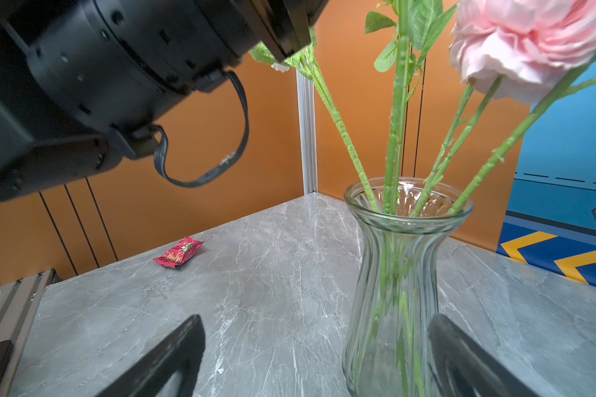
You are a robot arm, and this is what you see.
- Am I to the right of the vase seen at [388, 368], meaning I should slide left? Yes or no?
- no
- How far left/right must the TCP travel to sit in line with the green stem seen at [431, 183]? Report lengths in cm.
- right: 9.4 cm
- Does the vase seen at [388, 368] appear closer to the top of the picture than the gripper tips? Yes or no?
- no
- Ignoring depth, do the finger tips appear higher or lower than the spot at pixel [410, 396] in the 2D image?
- higher
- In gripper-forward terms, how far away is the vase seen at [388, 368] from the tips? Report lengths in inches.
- 2.2 in
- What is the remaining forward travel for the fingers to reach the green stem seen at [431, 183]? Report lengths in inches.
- 4.1 in
